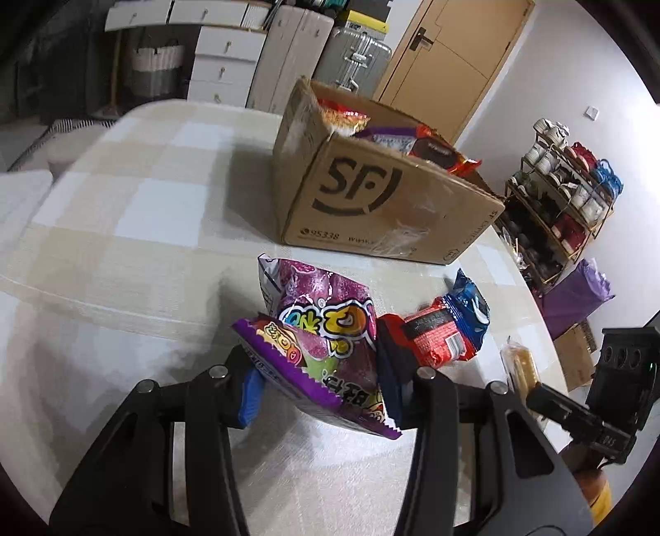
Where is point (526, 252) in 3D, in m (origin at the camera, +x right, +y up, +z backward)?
(1.226, 0.046, -1.172)

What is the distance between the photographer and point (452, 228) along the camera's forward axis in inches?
9.05

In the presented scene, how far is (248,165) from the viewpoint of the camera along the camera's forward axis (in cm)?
27.4

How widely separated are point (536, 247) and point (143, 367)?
1.771 metres

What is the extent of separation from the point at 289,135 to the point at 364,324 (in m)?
0.190

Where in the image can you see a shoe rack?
(565, 194)

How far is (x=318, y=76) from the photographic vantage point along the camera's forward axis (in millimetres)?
1078

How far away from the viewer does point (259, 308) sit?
0.560 ft

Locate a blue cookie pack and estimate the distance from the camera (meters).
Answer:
[472,309], 0.194 meters

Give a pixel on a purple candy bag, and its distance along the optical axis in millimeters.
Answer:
(326, 342), 105 millimeters

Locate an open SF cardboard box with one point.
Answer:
[371, 198]

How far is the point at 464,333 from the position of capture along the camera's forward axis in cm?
18.3

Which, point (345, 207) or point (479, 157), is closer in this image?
point (345, 207)

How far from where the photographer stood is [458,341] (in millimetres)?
173

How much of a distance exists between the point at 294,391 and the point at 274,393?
63 mm

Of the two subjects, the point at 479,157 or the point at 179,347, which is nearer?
the point at 179,347

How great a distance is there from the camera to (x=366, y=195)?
0.630 feet

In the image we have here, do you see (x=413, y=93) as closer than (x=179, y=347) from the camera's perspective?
No

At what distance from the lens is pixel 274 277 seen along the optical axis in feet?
0.399

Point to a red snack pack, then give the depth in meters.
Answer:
(433, 334), 0.170 meters

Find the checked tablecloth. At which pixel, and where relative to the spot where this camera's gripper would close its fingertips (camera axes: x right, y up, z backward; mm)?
[124, 231], offset (-162, 58, -30)

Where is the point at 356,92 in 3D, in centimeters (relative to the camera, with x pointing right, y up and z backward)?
(17.9, 89.7, -114.3)

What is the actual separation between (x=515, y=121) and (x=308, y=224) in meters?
2.282
